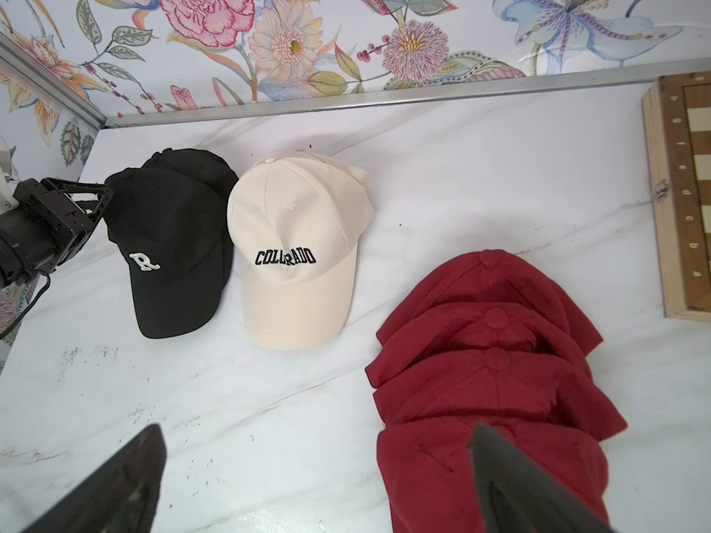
The side offset from the fingertips to the black cap at x=166, y=212 works out to 19.9 cm to the left.
The black cap at x=166, y=212 lies ahead of the gripper tips, along the gripper axis, by 33.3 cm.
